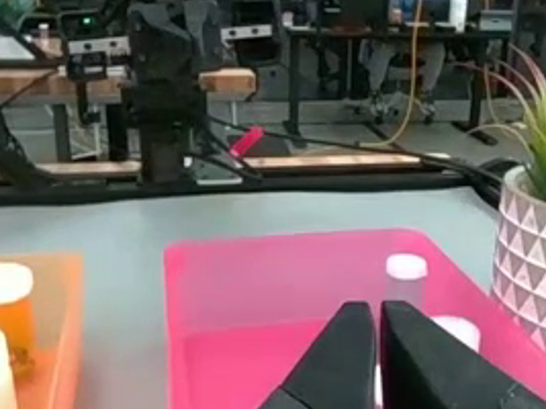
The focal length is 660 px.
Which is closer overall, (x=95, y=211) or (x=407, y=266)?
(x=407, y=266)

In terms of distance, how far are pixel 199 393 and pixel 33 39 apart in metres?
1.714

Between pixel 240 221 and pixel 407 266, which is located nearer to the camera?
pixel 407 266

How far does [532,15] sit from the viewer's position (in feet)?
15.240

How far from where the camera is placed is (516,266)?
38.7cm

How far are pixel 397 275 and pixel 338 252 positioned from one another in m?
0.059

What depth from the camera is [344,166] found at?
0.840m

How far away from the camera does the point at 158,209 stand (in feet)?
2.361

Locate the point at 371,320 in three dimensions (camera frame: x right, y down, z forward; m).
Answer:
(0.015, 0.017, 0.097)

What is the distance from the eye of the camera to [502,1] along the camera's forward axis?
15.150 feet

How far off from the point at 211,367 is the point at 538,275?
21.2cm

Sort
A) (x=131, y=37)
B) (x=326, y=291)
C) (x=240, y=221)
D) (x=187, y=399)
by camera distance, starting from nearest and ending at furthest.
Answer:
(x=187, y=399) < (x=326, y=291) < (x=131, y=37) < (x=240, y=221)

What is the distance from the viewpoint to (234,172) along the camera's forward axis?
0.783 meters

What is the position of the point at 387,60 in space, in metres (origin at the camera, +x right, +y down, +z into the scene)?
(0.707, -0.881, 4.043)

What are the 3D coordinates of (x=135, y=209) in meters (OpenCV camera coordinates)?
(-0.144, 0.006, 0.720)

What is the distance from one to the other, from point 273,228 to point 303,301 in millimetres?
190

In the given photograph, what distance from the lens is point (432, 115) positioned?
4.614 m

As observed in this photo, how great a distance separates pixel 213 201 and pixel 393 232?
0.312 meters

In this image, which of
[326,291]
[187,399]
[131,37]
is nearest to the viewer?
[187,399]

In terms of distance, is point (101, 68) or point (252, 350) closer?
point (252, 350)

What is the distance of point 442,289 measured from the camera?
431 mm

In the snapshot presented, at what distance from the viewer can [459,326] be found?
1.161 ft

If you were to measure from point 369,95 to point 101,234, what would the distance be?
12.564ft
